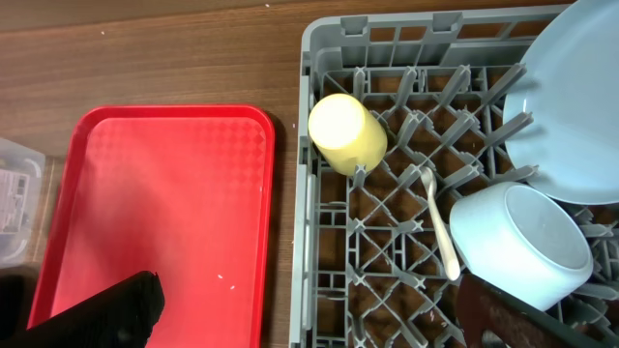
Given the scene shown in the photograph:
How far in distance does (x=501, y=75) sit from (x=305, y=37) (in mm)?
252

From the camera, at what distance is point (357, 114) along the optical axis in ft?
0.99

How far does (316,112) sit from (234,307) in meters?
0.25

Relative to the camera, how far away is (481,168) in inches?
14.20

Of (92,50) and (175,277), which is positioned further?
(92,50)

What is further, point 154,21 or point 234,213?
point 154,21

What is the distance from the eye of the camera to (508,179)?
0.33 m

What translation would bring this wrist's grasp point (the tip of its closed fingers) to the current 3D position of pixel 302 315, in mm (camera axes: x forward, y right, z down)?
(182, -4, 92)

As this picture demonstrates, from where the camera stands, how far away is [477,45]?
36.0cm

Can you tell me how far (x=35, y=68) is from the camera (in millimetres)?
508

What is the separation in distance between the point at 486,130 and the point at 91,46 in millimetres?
597

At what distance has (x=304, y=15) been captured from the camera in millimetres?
461

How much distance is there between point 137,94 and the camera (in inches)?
18.47

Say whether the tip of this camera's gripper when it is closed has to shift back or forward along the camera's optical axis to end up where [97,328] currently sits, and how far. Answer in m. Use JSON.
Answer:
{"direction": "back", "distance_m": 0.027}

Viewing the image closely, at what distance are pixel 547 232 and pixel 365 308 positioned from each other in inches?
7.74

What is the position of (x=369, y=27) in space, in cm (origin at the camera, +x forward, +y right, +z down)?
(34.2, 6.9, -15.9)

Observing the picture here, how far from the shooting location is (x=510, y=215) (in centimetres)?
25.5

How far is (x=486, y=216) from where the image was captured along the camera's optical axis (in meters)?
0.27

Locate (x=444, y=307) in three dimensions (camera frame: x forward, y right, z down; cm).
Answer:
(34.6, 15.3, 15.0)

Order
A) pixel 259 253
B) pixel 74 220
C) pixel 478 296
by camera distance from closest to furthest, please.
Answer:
1. pixel 478 296
2. pixel 259 253
3. pixel 74 220

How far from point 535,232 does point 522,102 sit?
0.16 metres

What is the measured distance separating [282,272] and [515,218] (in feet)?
0.83

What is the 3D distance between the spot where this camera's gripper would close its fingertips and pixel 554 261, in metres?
0.24

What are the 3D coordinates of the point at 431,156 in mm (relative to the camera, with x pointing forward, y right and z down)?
(374, 149, -20)

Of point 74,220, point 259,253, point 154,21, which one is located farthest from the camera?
point 154,21

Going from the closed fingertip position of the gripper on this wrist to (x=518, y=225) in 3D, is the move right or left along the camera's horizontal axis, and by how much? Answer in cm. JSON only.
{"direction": "right", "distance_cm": 17.3}

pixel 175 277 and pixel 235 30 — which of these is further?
pixel 235 30
